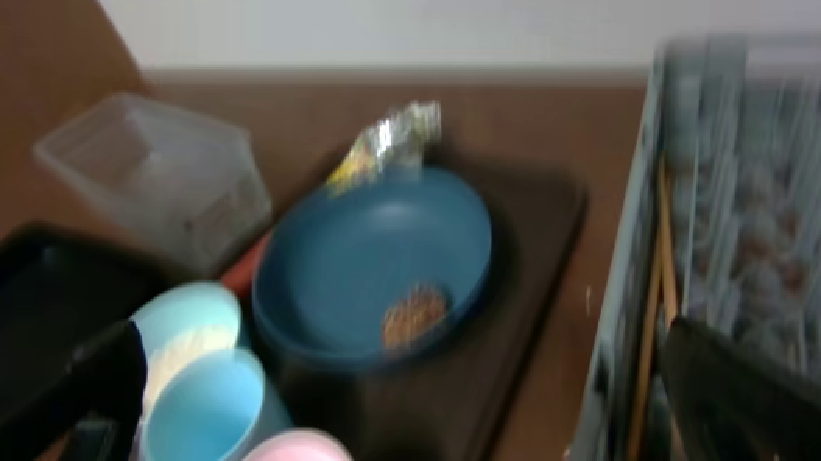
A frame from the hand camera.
[request] remaining TCP advance to the small cup located at 218,411?
[reply] approx. 161 mm
[request] How far am I from the black tray located at 416,411, measured at the fingertips?
[reply] approx. 287 mm
[request] Tell me the sideways offset of the small cup located at 218,411 relative to the end effector.
[reply] left: 123 mm
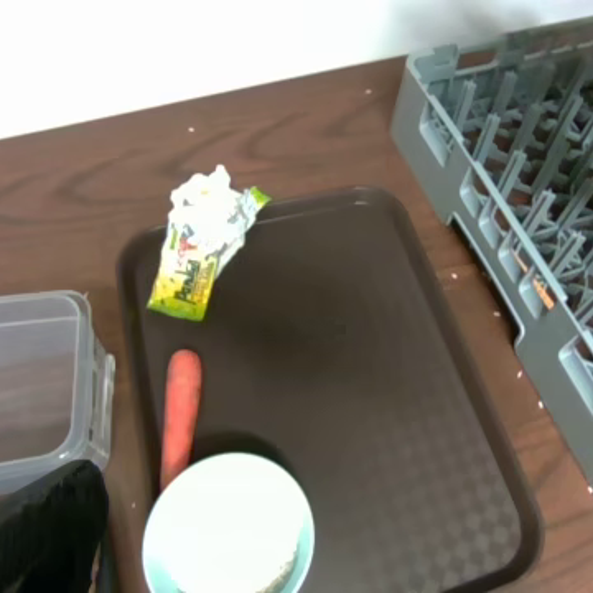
[request] remaining TCP advance to the brown tray located at 343,389?
[reply] approx. 332 mm
[request] How far am I from the white bowl located at 229,529, measured at the fingertips?
[reply] approx. 362 mm
[request] Tell me the sideways offset of the brown tray located at 343,389 relative to the end effector.
[reply] left: 15 mm
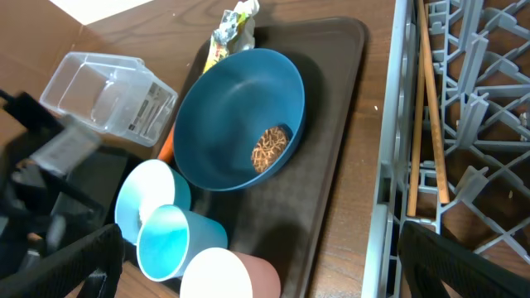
[request] remaining TCP advance to the small cup located at 225,274?
[reply] approx. 96 mm
[request] How far am I from the black tray located at 269,214, measured at the fingertips?
[reply] approx. 238 mm
[request] Tell me the sideways offset of the small cup located at 225,274 relative to the end effector.
[reply] left: 33 mm
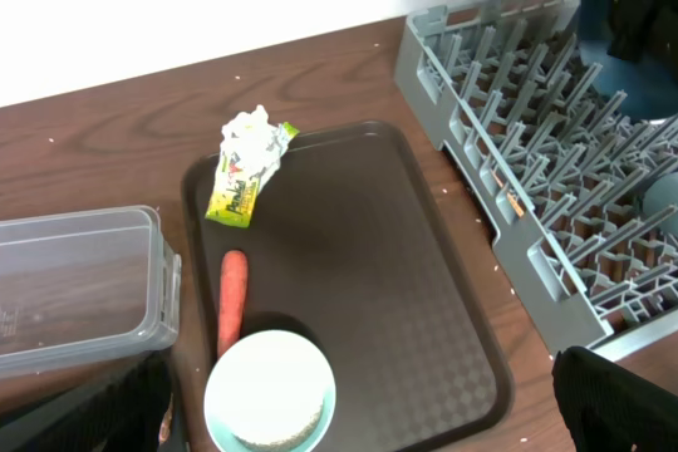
[request] remaining TCP advance to the white bowl located at 273,347?
[reply] approx. 238 mm
[request] How far am I from the brown tray located at 358,283, measured at the fingertips?
[reply] approx. 385 mm
[request] Tell me the sideways offset of the white bowl located at 273,347 relative to the end effector.
[reply] left: 89 mm
